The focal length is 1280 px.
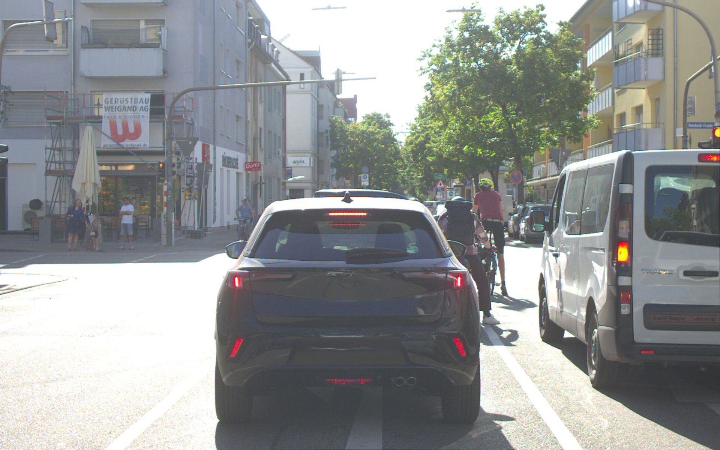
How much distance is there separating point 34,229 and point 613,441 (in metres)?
44.9

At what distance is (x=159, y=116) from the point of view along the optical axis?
48.4 meters

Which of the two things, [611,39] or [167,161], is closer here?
[167,161]

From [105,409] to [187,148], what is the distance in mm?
41864

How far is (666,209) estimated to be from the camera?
9.76 metres

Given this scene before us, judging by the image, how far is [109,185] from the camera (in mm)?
46745

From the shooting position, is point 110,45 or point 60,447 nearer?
point 60,447

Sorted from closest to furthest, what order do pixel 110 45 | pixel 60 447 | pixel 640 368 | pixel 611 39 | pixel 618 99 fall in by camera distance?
pixel 60 447 < pixel 640 368 < pixel 110 45 < pixel 618 99 < pixel 611 39

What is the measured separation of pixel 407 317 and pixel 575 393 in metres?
2.74

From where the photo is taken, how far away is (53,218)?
4505cm

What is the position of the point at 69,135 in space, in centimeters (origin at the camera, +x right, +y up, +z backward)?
(-1141, 334, -5090)

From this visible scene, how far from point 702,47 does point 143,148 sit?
72.2ft

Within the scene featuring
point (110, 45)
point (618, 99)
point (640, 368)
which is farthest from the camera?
point (618, 99)

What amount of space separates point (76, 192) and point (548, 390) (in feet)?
140

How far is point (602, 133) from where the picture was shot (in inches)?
2804

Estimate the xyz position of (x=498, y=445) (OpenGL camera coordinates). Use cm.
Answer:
(89, -141, -808)

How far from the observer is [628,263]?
412 inches

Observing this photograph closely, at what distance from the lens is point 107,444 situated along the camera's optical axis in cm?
804

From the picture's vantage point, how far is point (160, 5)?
50514 mm

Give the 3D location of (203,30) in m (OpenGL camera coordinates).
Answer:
(-6.10, 7.45, -50.70)

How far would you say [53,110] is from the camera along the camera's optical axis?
168ft

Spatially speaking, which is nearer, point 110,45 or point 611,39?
point 110,45

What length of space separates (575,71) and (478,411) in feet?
175
